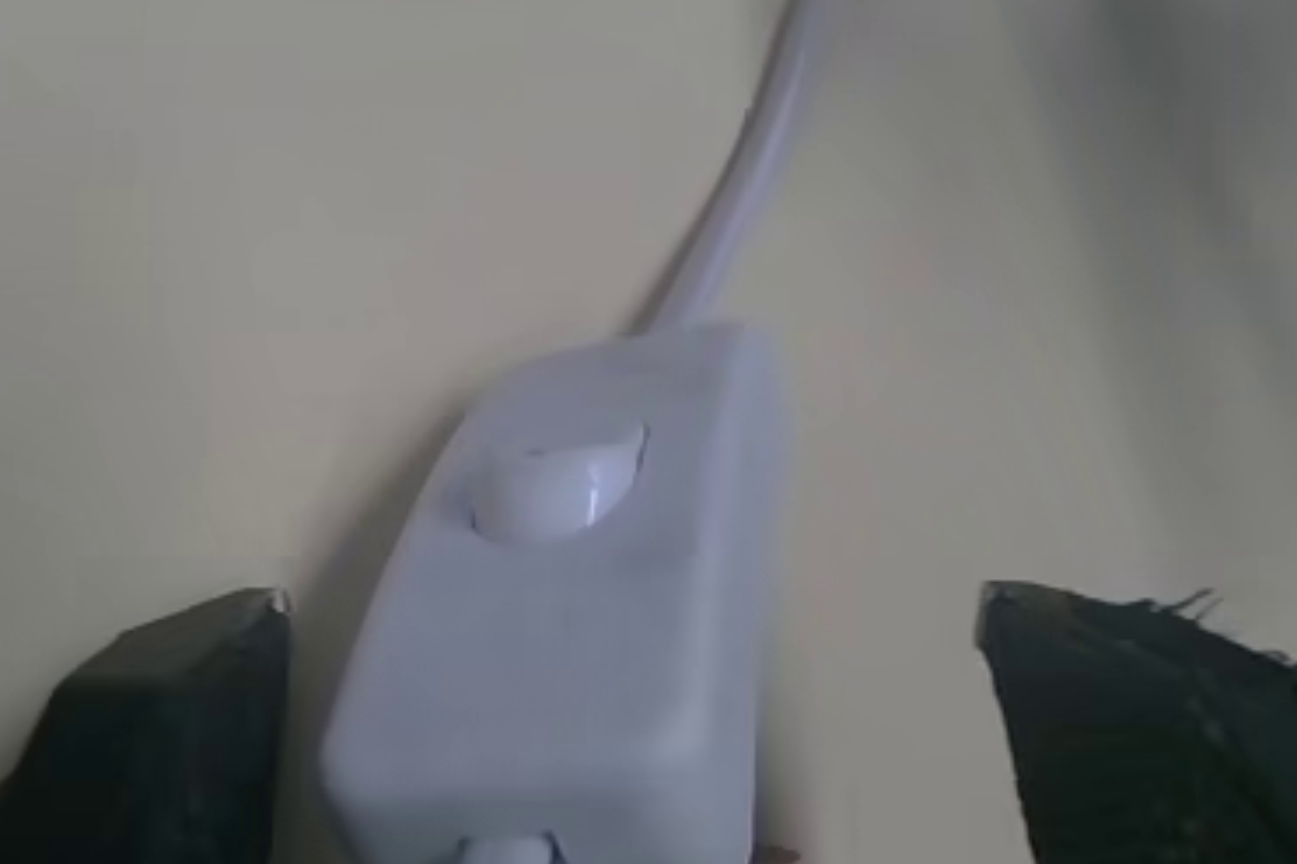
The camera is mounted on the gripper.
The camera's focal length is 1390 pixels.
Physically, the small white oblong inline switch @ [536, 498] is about 12 mm in length.
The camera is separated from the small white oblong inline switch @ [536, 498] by 96 mm.
